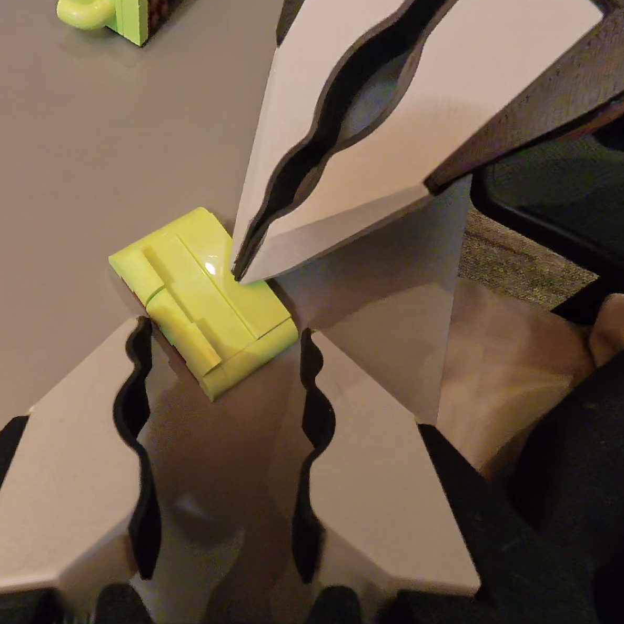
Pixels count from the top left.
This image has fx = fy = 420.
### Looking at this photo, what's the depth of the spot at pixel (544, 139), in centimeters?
11.1 cm

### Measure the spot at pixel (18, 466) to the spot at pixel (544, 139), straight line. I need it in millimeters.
130 mm

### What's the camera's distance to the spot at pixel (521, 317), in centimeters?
27.3 cm

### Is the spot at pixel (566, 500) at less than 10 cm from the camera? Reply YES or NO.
NO

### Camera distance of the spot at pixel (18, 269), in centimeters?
13.6 cm

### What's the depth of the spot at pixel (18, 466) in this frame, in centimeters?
6.8 cm

